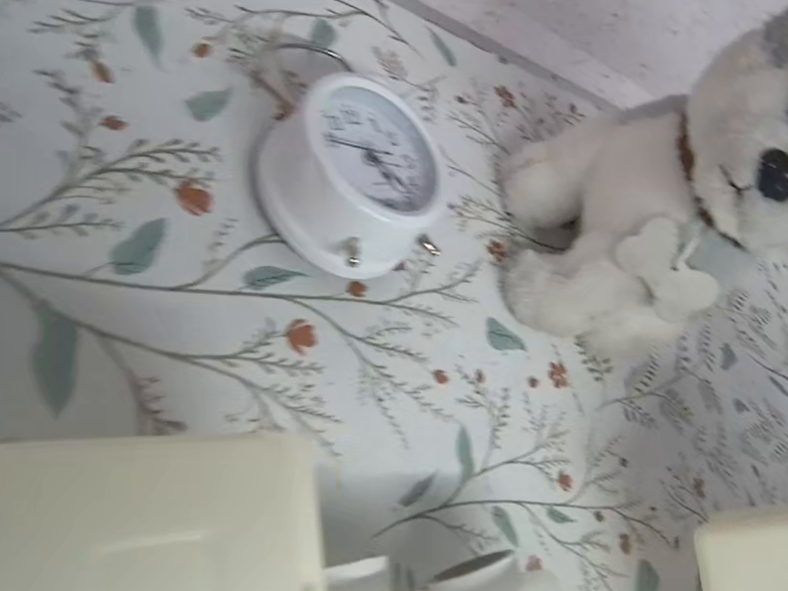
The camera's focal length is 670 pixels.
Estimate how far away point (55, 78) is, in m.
0.28
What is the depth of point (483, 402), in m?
0.37
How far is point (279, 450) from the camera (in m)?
0.19
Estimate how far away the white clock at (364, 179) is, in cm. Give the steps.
True size ≈ 9.3 cm
Endpoints: (297, 251), (420, 121)
Size in the image = √((420 - 297)² + (251 - 121)²) = 179 px
Distance from the camera = focal length · true size / size in the image = 670 · 9.3 / 179 = 34.8 cm
